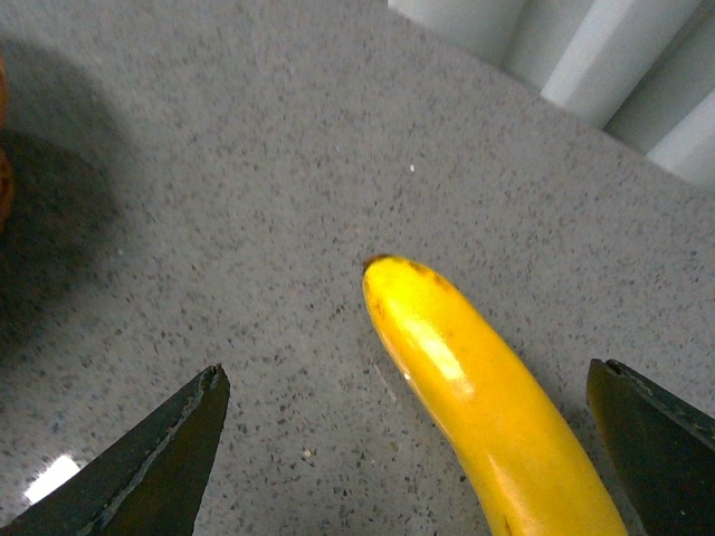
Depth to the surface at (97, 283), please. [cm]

19.3 centimetres

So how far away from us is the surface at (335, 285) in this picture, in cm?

20.0 centimetres

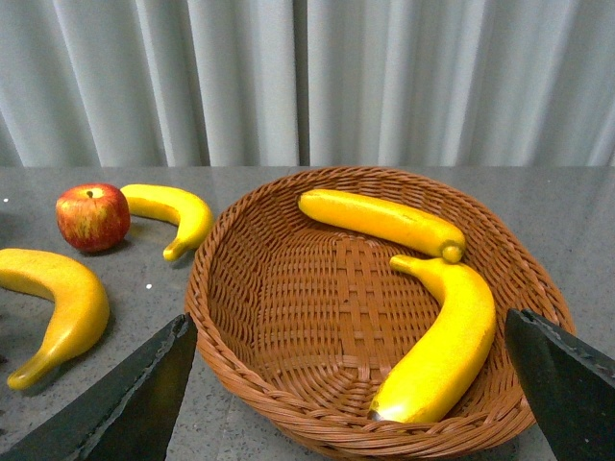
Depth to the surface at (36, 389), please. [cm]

26.9 centimetres

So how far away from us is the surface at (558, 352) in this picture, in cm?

7.9 centimetres

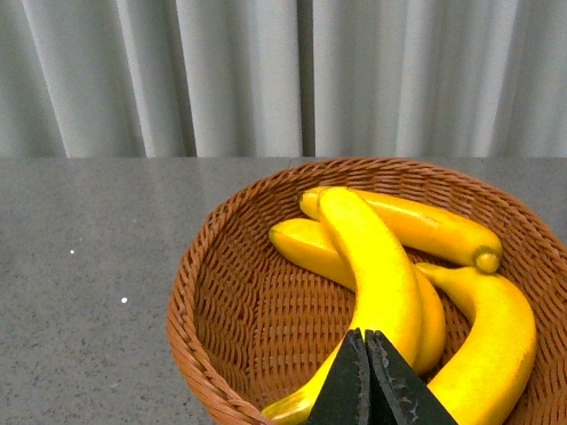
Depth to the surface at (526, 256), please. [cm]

31.8 centimetres

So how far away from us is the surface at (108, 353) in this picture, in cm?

32.0 centimetres

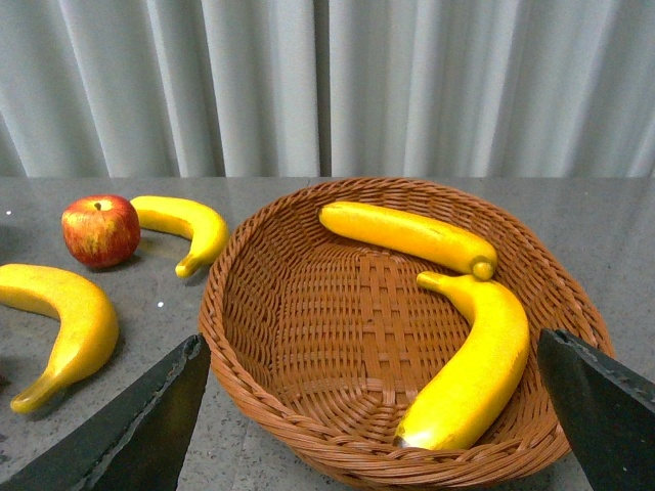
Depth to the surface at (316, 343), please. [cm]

30.7 centimetres

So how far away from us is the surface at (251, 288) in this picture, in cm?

32.8 centimetres

